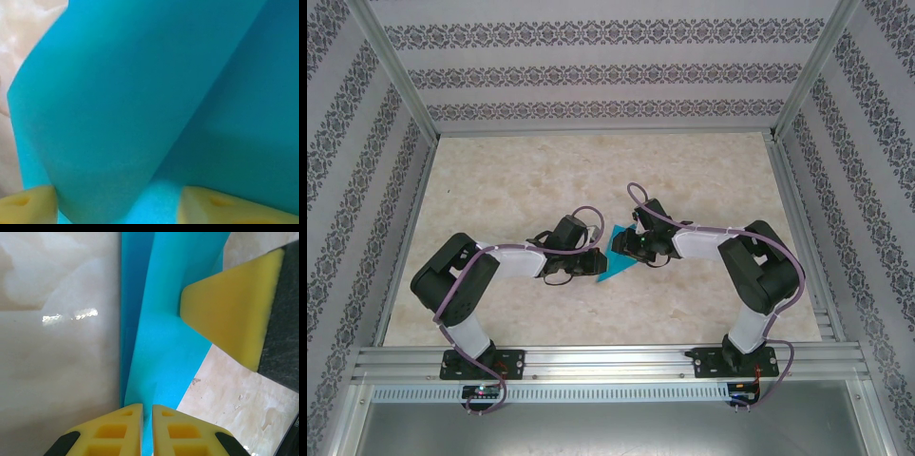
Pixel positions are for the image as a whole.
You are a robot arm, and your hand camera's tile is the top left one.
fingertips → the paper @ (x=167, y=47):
4.8 centimeters
